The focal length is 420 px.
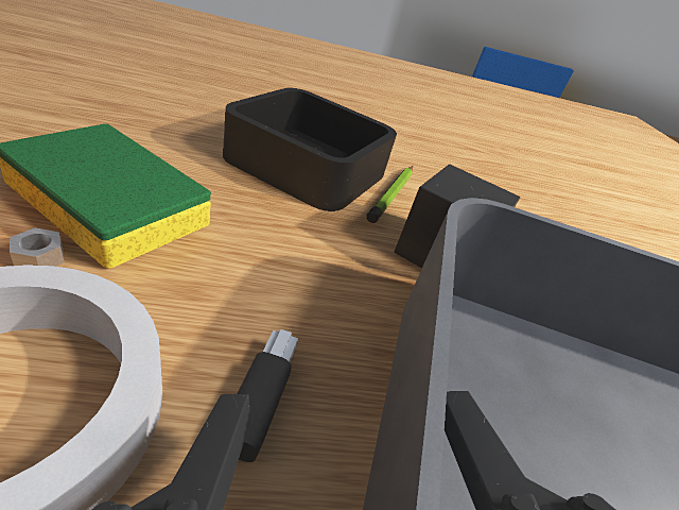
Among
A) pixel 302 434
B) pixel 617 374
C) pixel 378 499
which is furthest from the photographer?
pixel 617 374

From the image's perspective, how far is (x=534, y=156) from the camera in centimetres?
48.0

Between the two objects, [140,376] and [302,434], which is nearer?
[140,376]

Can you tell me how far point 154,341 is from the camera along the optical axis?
15.2 cm

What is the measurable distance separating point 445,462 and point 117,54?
0.479m

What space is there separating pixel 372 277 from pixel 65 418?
6.24 inches

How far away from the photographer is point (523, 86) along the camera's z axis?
235.9cm

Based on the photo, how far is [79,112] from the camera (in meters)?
0.322

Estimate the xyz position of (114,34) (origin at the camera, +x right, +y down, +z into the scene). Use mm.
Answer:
(-259, -253, 482)

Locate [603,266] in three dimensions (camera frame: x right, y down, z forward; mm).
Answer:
(133, 6, 212)

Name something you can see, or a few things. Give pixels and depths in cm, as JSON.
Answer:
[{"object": "sponge", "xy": [105, 191], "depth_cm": 21.3}, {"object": "nut", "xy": [36, 242], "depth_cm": 20.2}, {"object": "block", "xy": [437, 206], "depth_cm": 24.0}, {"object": "tray", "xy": [300, 160], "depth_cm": 27.8}, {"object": "pencil", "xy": [388, 196], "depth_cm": 31.1}, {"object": "plug", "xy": [265, 389], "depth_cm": 15.8}]

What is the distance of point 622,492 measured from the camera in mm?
171

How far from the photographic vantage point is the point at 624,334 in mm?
231

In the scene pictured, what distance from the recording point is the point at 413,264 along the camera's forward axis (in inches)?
10.46

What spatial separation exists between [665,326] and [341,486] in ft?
0.628

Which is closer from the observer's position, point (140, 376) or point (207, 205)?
point (140, 376)

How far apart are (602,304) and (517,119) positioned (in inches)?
17.15

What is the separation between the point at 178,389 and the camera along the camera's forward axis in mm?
166
